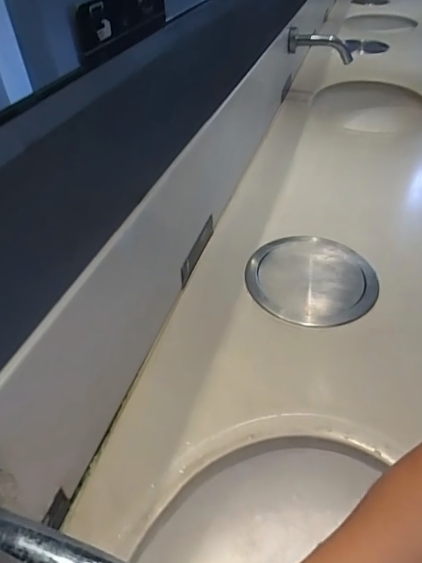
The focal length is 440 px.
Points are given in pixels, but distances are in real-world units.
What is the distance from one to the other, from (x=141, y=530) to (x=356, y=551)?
0.21 metres

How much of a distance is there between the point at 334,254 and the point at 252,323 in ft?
0.62

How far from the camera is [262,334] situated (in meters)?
0.62

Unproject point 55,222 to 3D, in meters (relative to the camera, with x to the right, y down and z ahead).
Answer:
(-0.258, -0.099, 0.733)

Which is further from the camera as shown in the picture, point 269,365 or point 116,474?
point 269,365

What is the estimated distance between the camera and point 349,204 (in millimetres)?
835

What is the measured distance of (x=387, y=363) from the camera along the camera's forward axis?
0.57m

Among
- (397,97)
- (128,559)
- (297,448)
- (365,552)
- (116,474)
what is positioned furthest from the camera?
(397,97)

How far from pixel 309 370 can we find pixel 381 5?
2.06 m

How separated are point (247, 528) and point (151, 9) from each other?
57.5 centimetres

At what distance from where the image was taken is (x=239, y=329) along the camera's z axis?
625mm

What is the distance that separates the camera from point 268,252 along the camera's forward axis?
0.71 meters

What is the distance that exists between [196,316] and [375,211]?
0.44 meters

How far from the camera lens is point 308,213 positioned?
834mm

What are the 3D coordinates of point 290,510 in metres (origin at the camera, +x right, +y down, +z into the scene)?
(0.096, 0.272, 0.553)

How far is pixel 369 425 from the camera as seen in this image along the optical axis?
51.4cm

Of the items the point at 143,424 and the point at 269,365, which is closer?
the point at 143,424

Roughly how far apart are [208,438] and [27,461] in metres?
0.19

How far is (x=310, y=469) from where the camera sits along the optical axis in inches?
21.32

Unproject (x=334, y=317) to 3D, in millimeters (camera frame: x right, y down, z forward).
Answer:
(173, 49, 622)

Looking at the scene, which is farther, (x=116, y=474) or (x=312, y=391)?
(x=312, y=391)

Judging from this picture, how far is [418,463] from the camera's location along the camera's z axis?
1.081ft

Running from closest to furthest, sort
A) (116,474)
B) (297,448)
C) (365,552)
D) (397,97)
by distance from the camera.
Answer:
(365,552) → (116,474) → (297,448) → (397,97)
